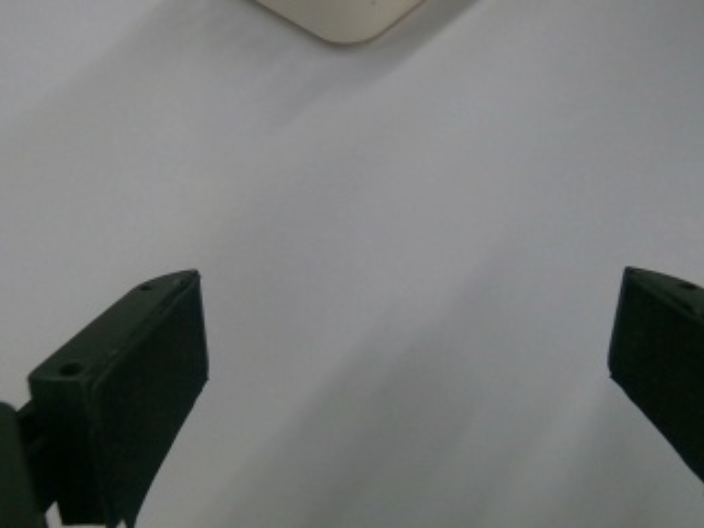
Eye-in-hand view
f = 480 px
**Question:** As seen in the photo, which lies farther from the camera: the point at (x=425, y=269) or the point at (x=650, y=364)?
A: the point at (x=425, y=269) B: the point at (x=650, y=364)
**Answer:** A

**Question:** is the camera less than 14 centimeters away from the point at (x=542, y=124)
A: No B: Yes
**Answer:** A

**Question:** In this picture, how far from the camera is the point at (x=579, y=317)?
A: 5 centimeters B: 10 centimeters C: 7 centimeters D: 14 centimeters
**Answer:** D

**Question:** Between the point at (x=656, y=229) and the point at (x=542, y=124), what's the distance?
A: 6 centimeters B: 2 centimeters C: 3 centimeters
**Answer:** A

